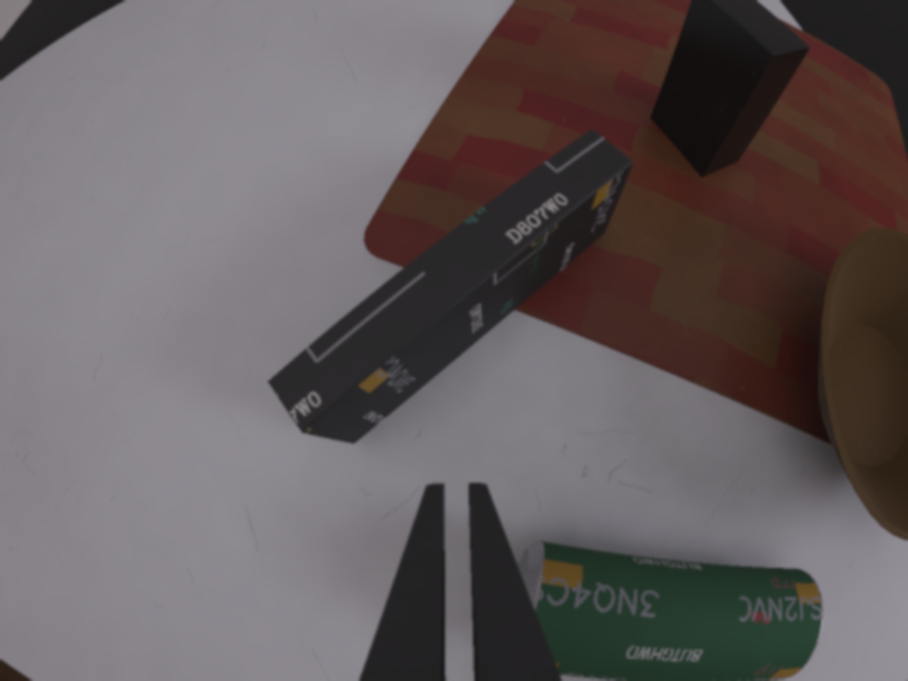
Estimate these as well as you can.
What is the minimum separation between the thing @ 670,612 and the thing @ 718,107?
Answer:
20.4 centimeters
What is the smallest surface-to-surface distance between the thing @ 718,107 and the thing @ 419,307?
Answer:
7.8 centimeters
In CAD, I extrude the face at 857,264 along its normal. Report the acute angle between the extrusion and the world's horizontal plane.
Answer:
36 degrees
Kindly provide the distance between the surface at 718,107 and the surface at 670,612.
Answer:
23.0 centimeters
